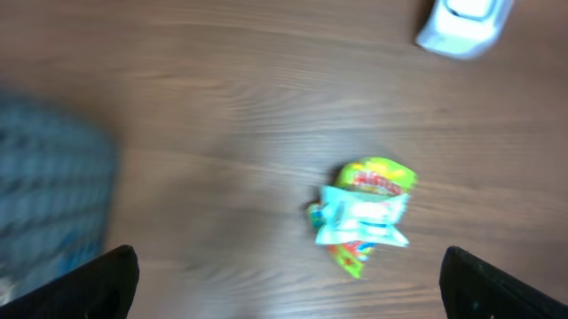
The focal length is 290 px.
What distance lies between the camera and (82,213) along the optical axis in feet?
1.217

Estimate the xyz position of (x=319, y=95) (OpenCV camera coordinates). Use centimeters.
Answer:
(5.5, -10.4, 45.8)

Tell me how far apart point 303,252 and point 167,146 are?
0.869 ft

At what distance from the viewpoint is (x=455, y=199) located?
46.2cm

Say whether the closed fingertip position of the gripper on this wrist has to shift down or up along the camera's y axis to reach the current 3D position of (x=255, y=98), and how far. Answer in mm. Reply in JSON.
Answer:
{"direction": "up", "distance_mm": 131}

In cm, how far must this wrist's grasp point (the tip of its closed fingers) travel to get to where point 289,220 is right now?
35.6

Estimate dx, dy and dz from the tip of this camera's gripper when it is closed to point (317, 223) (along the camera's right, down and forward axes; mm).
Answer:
(46, 56, 313)

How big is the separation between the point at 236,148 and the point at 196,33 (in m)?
0.194

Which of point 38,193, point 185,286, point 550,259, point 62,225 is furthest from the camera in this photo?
point 550,259

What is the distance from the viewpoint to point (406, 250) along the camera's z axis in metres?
0.454

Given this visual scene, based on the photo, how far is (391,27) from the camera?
1.543ft

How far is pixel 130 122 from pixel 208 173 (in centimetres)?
14.3

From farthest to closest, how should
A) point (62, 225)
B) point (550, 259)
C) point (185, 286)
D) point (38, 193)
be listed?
point (550, 259) > point (185, 286) > point (62, 225) > point (38, 193)

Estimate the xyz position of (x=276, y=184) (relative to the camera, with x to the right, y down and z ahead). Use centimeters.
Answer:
(-1.4, 3.8, 44.8)

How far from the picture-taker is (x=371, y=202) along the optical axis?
38.1 centimetres

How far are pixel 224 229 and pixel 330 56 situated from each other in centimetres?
32.1

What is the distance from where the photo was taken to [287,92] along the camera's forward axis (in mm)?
456

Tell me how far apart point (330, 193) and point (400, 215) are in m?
0.142

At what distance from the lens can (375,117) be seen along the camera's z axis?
46.1 cm

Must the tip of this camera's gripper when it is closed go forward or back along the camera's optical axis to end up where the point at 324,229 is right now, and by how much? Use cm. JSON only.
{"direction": "forward", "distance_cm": 29.5}

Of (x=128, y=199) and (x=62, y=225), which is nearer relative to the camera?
(x=62, y=225)

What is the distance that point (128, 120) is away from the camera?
441 mm

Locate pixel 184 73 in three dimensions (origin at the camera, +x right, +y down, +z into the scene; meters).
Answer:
(-0.158, -0.137, 0.449)

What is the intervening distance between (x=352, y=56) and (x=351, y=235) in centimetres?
28.1

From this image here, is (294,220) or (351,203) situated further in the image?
(294,220)

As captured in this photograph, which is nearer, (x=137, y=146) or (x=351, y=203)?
(x=351, y=203)

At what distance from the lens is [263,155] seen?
0.449 meters
